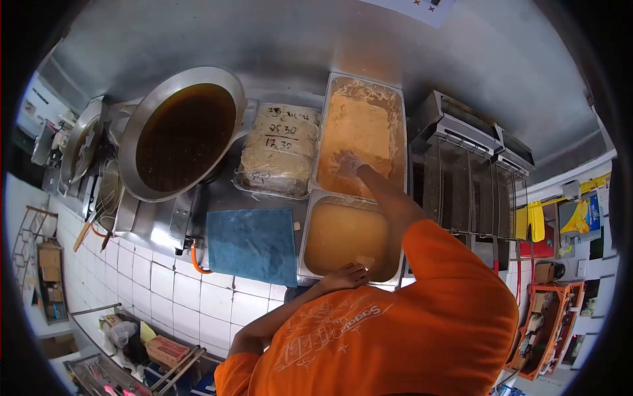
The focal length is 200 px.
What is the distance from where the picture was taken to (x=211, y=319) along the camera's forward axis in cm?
134.8

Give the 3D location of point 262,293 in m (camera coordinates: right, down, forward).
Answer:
(-0.420, 0.717, 1.441)

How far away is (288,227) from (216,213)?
0.286 metres

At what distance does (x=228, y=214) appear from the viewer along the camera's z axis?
27.93 inches

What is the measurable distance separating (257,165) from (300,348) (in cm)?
59.7

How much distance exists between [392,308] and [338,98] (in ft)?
2.792

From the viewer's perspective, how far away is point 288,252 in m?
0.705

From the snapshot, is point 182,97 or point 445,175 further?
point 445,175

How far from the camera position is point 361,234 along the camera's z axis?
2.307 ft

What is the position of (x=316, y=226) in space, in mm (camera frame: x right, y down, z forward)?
(0, 83, 692)

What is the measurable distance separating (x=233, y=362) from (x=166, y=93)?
908 millimetres

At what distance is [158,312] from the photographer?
1290 mm

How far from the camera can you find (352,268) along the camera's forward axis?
547 millimetres

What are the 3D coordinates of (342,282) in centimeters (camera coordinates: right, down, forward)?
(7.2, 22.0, 51.9)

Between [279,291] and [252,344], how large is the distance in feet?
3.741

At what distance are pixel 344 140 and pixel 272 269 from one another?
1.913ft

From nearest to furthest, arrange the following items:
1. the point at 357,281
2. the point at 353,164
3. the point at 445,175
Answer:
the point at 357,281 → the point at 353,164 → the point at 445,175

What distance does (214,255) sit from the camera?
68.0cm

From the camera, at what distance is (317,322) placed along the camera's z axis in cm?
34.2

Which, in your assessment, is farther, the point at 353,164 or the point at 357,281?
the point at 353,164

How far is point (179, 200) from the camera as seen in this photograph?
2.113 ft

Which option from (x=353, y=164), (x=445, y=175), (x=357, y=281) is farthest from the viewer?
(x=445, y=175)
